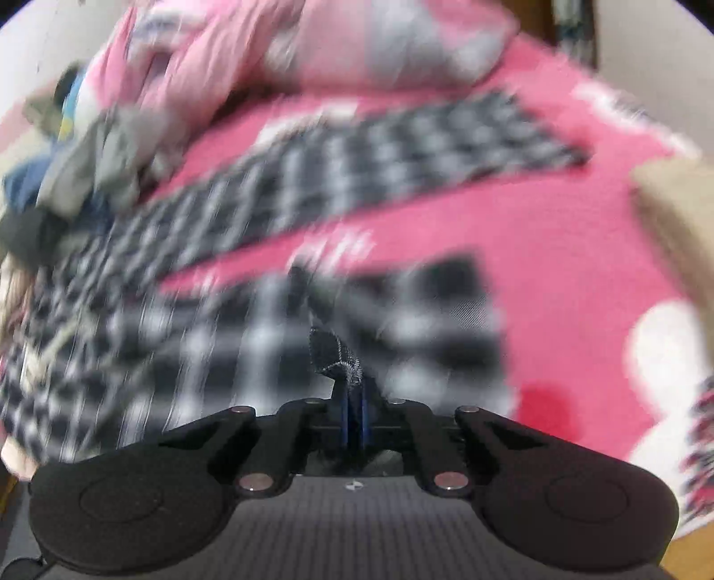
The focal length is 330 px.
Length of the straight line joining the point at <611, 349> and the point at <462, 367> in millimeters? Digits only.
105
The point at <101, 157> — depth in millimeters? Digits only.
452
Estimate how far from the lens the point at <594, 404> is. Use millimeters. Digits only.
154
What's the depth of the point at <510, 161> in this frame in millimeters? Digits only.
308
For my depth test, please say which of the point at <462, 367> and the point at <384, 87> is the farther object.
point at <384, 87>
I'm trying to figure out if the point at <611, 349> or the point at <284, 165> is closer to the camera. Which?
point at <611, 349>
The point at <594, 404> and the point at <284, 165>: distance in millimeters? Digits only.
431
